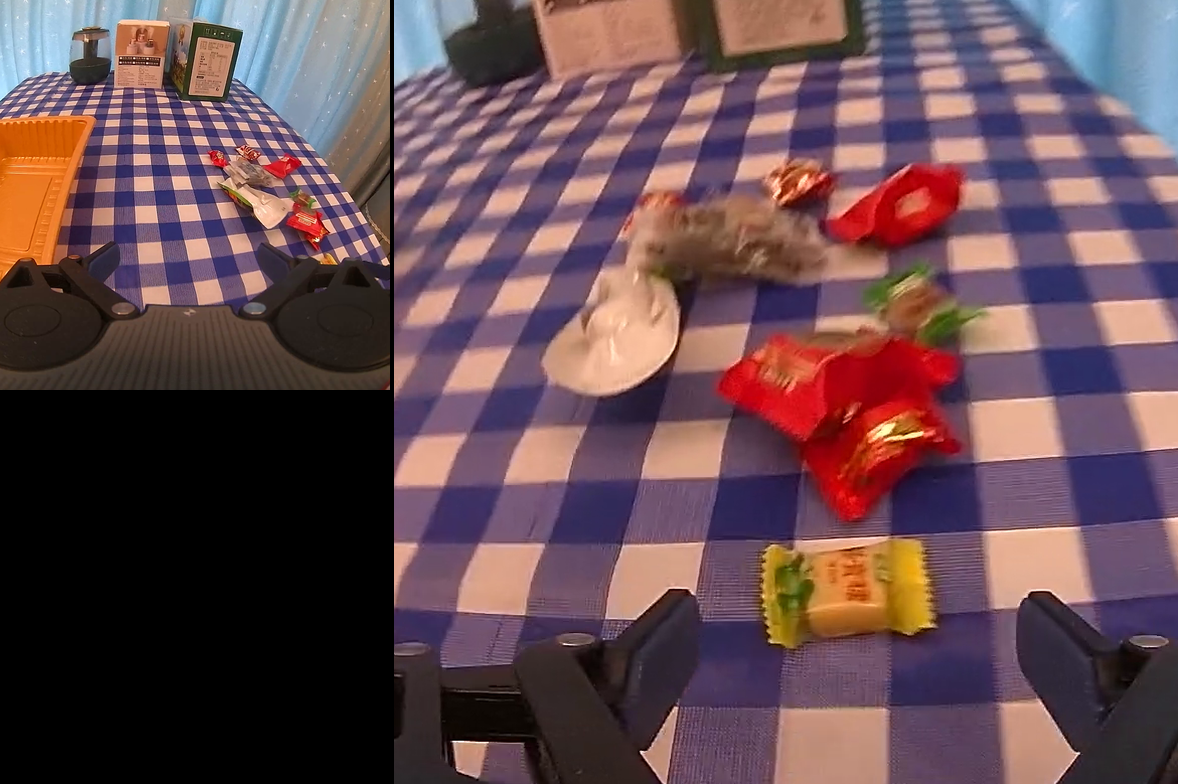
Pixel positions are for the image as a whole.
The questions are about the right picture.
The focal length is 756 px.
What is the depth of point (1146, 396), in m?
0.252
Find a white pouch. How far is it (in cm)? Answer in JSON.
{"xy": [615, 343], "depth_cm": 26.3}
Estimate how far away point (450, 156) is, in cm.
50.0
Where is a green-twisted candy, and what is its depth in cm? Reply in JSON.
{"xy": [922, 305], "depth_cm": 27.9}
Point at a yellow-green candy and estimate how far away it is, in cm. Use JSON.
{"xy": [845, 592], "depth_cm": 19.8}
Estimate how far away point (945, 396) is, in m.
0.264
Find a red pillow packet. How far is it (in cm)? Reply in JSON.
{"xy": [900, 208], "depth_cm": 32.6}
